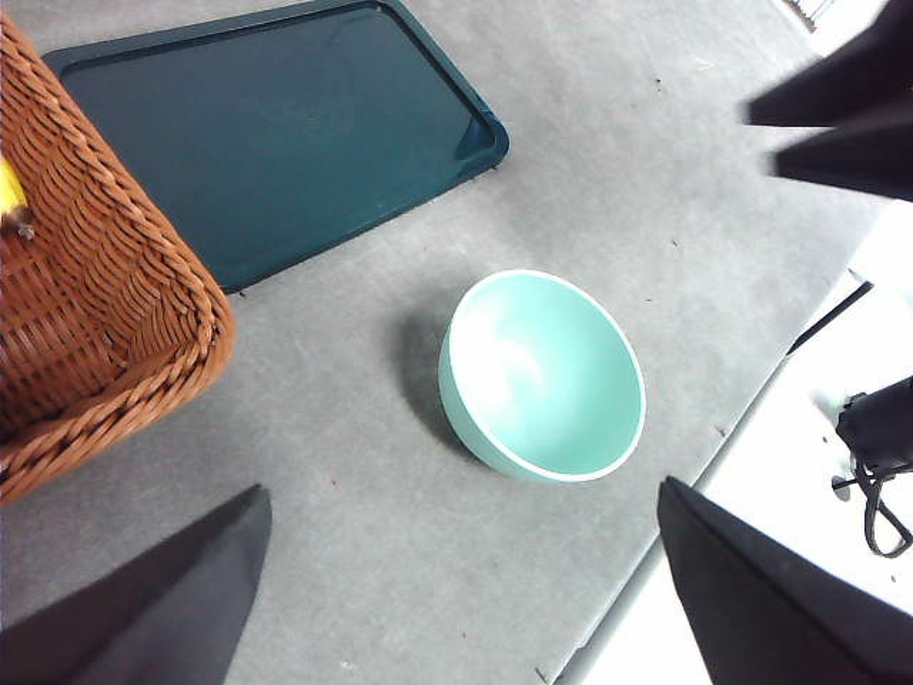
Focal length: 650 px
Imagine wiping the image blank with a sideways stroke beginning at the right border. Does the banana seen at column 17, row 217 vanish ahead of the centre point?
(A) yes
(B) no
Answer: B
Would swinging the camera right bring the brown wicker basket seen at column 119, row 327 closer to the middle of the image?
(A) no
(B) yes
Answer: A
